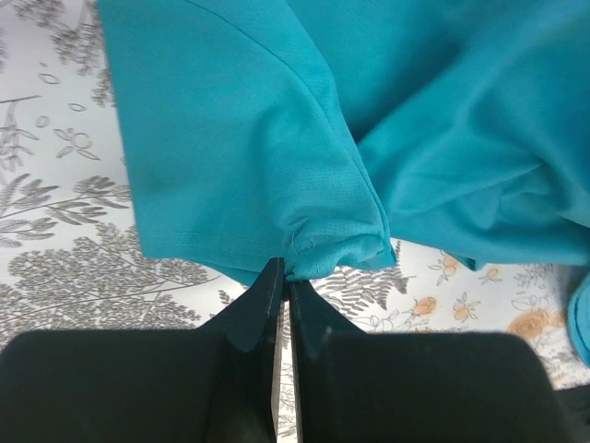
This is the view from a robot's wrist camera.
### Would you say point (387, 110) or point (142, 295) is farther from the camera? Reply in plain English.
Point (142, 295) lies farther out.

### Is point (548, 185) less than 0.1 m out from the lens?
No.

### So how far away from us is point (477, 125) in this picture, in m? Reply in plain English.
Looks like 0.185 m.

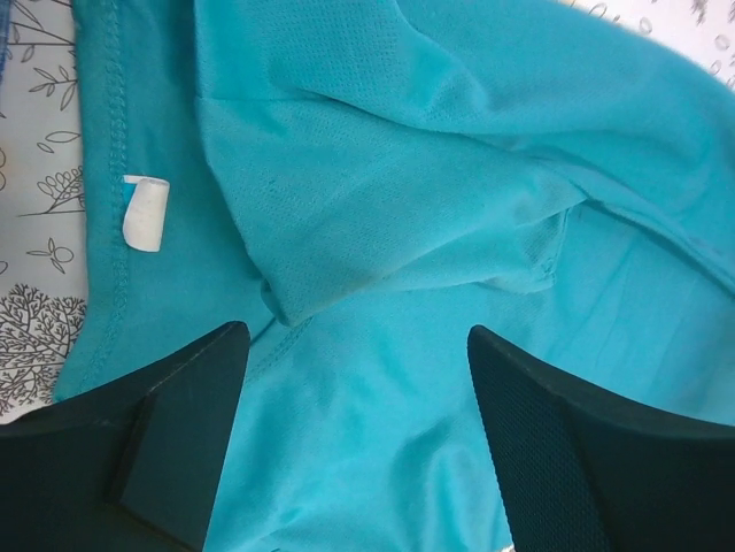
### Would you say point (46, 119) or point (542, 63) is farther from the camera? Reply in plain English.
Point (542, 63) lies farther out.

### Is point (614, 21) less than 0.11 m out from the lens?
No.

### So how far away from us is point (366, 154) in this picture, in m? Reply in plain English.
Looks like 0.164 m.

